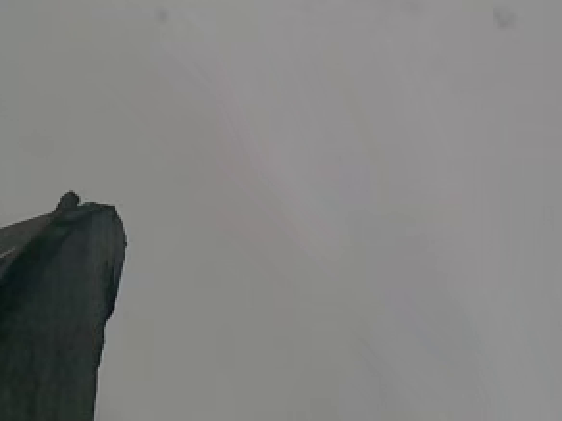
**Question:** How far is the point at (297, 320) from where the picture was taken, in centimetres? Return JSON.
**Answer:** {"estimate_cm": 17.3}

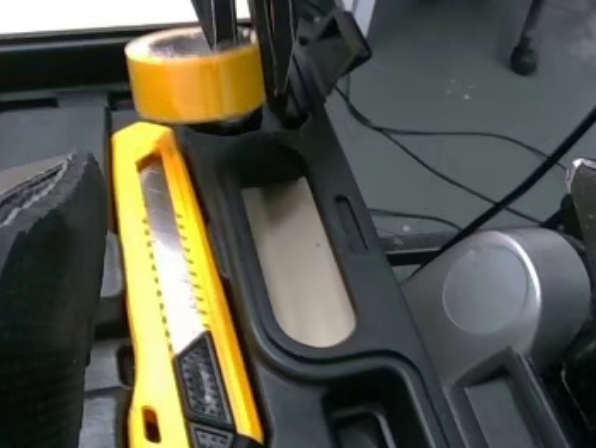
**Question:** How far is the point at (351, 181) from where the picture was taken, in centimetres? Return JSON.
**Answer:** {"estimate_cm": 24.2}

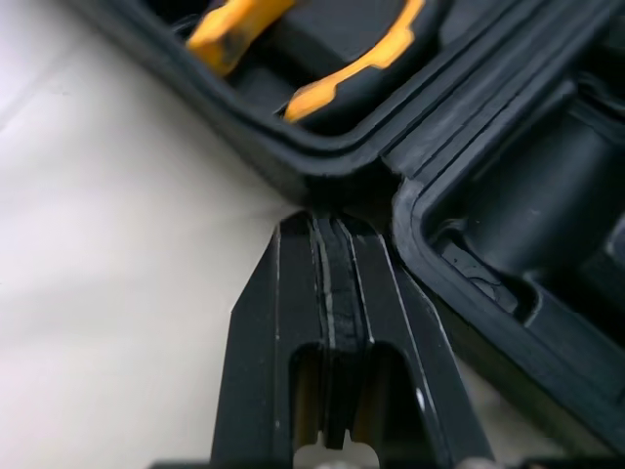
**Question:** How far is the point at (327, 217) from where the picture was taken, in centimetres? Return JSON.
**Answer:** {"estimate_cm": 8.0}

